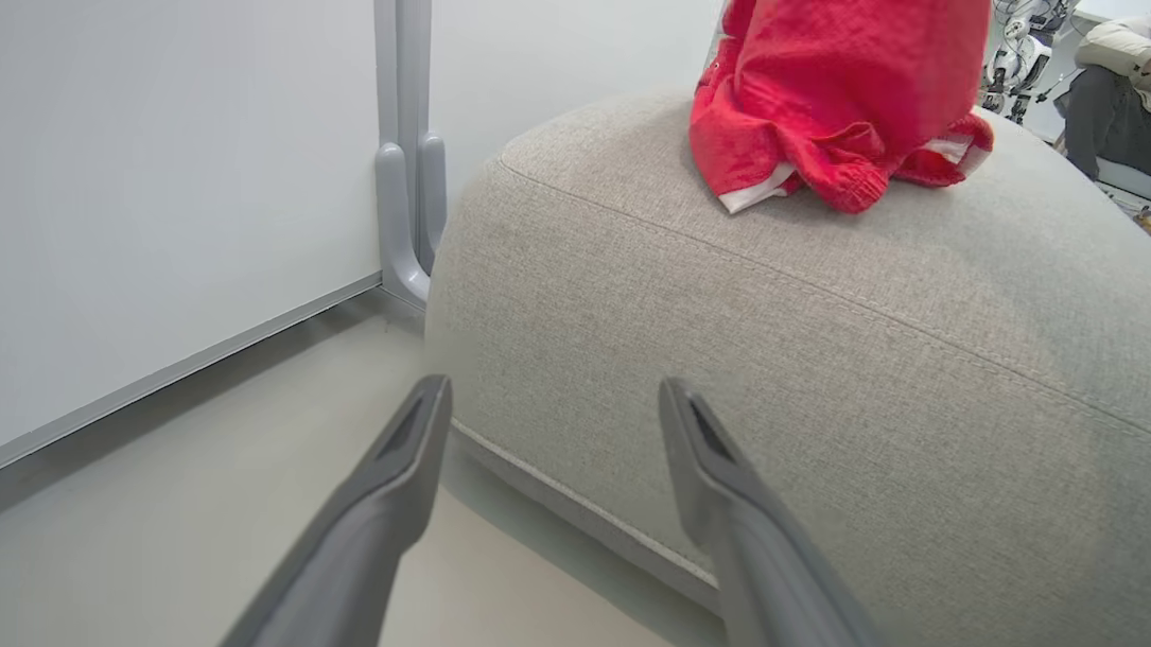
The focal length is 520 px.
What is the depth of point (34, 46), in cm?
30.7
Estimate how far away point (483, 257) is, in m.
0.35
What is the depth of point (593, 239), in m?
0.31
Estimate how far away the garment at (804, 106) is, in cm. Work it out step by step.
Physical size ≈ 15.2 cm
Edge pixels: (694, 106), (971, 106)
Size in pixels = 971 - 694 = 277 px
Depth = focal length × physical size / size in pixels = 520 × 15.2 / 277 = 28.5 cm
